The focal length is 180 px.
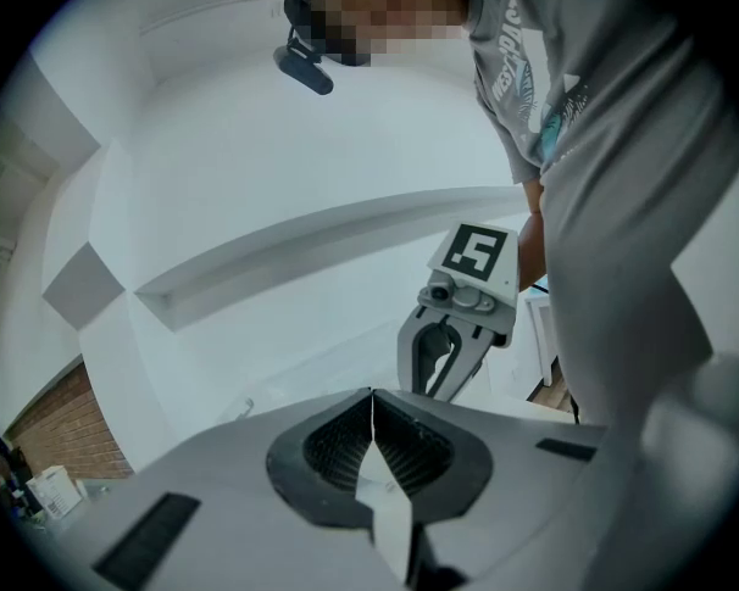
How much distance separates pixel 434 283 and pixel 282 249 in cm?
57.1

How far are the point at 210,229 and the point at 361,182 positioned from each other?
0.48 metres

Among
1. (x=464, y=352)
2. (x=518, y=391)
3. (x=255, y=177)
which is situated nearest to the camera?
(x=464, y=352)

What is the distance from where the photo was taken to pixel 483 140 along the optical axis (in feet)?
2.50

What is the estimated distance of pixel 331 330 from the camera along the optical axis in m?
0.64

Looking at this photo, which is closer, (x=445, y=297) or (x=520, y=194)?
(x=445, y=297)

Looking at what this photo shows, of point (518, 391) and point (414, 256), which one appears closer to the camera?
point (414, 256)

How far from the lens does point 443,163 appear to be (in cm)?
63.2

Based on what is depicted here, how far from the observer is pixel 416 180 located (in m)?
0.59

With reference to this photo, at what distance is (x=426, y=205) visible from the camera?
744 mm

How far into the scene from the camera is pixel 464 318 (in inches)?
6.71

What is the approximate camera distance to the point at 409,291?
71.4cm

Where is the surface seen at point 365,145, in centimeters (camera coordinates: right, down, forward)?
(-1.7, -52.6, 54.1)

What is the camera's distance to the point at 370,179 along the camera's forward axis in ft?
1.77

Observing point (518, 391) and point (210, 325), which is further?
point (518, 391)

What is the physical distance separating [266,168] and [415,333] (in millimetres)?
621

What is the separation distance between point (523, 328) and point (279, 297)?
1.31 m

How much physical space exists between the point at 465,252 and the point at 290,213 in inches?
18.98

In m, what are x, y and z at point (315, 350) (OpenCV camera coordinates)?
(-0.191, 0.193, 0.620)

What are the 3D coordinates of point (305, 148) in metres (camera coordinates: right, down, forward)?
(-0.209, -0.479, 0.487)

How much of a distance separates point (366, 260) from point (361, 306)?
17.2cm

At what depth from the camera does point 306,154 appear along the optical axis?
0.49m

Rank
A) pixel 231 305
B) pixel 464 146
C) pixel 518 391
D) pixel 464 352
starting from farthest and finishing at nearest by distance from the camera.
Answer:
pixel 518 391
pixel 464 146
pixel 231 305
pixel 464 352
